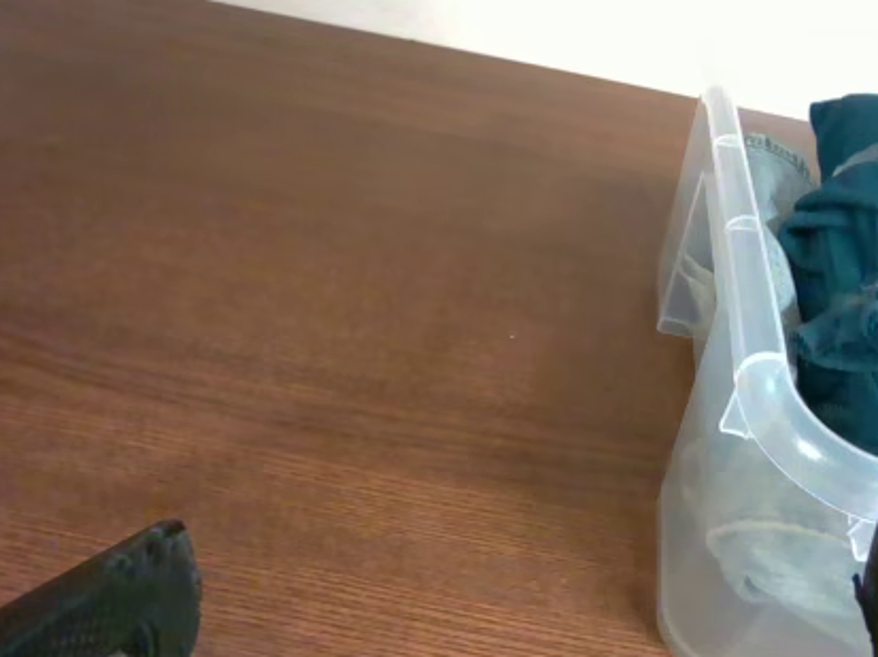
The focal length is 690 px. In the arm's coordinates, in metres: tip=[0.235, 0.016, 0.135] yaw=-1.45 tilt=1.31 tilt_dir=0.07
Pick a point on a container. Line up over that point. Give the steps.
Container: pixel (774, 498)
Where the gripper would land: below the image
Error right in the image ≈ 0.059 m
Error up in the image ≈ 0.038 m
Image right, in the arm's axes = (cos(yaw), sin(yaw)) = (cos(-1.45), sin(-1.45)) = (0.121, -0.993)
Image up, in the arm's axes = (-sin(yaw), cos(yaw)) = (0.993, 0.121)
Move = error right × image right + error up × image up = 0.059 × (0.121, -0.993) + 0.038 × (0.993, 0.121) = (0.045, -0.054) m
New position = tip + move = (0.235, 0.016) + (0.045, -0.054) = (0.280, -0.038) m
Distance to move = √(0.045² + (-0.054)²) = 0.070 m
Already lined up (within 0.02 m)? 0.070 ≥ 0.02, so no
